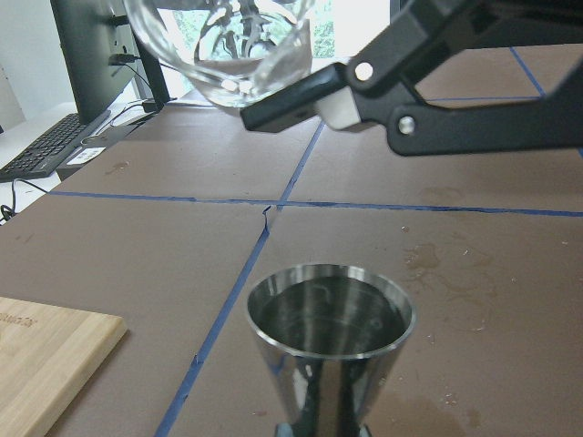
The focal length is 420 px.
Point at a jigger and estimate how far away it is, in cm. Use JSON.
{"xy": [332, 325], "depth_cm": 14.0}
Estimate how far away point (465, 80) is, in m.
0.92
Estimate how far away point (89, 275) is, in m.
0.49
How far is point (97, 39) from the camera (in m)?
0.90
